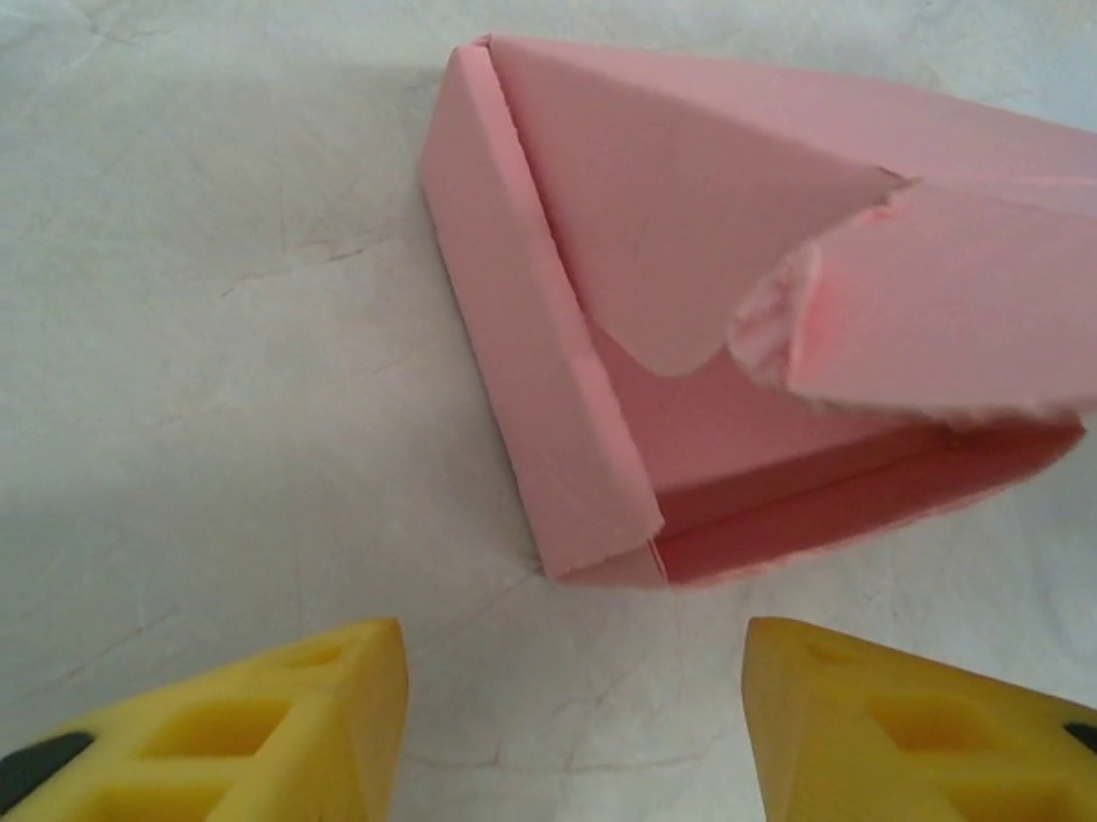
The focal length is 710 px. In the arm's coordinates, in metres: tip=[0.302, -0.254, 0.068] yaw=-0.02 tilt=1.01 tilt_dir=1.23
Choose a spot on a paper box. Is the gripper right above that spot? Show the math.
Paper box: at (617, 194)
Where the gripper would land: (457, 689)
Offset right in the image ≈ 0.000 m
Offset up in the image ≈ 0.067 m
Image right, in the arm's axes = (cos(yaw), sin(yaw)) = (cos(-0.02), sin(-0.02)) = (1.000, -0.020)
Image up, in the arm's axes = (-sin(yaw), cos(yaw)) = (0.020, 1.000)
Move = offset right × image right + offset up × image up = 0.000 × (1.000, -0.020) + 0.067 × (0.020, 1.000) = (0.001, 0.067) m
Goal = tip + move = (0.302, -0.254) + (0.001, 0.067) = (0.303, -0.187) m
Length of the move = √(0.001² + 0.067²) = 0.067 m
Lined up (within 0.02 m)? 0.067 ≥ 0.02, so no
